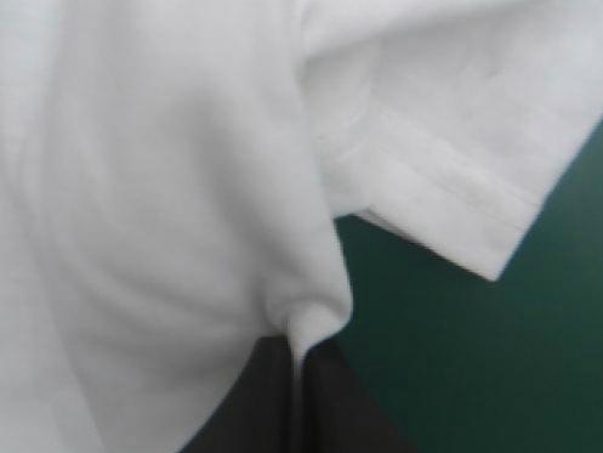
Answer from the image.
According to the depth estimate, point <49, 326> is 15.0 cm from the camera.
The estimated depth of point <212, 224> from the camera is 13.0 cm.
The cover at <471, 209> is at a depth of 13.7 cm.
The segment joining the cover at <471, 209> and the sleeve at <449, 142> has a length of 1.6 cm.
